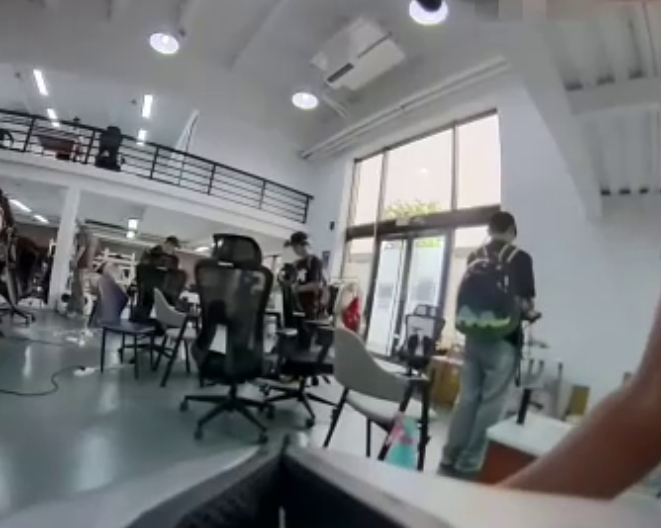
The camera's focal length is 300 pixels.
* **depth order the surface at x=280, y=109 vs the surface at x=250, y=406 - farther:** the surface at x=280, y=109
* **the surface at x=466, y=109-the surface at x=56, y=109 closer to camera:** the surface at x=466, y=109
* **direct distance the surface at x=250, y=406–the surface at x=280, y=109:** 7.05 meters
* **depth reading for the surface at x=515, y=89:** 4.05 meters
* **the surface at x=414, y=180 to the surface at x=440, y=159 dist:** 0.63 meters
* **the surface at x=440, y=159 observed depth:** 5.43 meters
